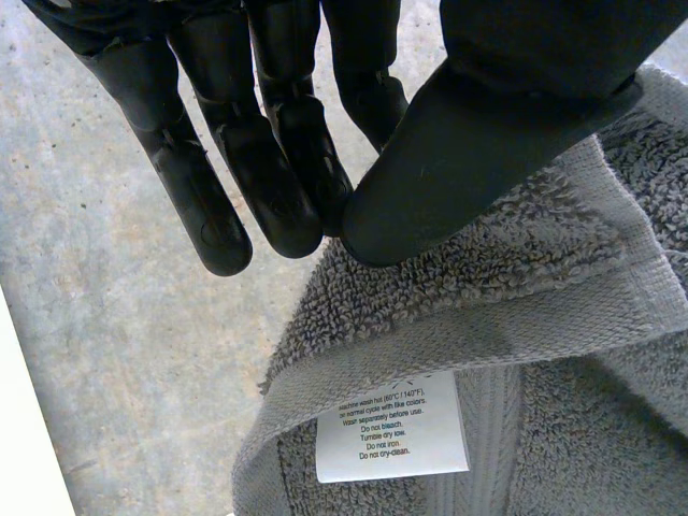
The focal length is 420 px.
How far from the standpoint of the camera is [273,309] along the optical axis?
0.618 metres

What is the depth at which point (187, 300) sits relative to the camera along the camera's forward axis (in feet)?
1.952

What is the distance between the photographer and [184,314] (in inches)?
23.32

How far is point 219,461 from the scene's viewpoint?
1.905 feet

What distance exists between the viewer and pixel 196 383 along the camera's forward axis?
586 millimetres

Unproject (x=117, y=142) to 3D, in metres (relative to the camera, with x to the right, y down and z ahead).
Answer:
(-0.325, -0.171, 0.599)

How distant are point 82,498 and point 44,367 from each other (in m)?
0.177

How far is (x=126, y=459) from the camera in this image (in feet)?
1.831

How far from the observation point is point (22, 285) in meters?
0.556

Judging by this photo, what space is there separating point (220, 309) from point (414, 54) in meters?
0.525

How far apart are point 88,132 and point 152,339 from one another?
1.004 feet

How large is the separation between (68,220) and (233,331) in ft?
0.894

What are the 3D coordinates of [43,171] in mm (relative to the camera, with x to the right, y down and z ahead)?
(-415, -124, 575)

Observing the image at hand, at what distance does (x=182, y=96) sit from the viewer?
2.047ft
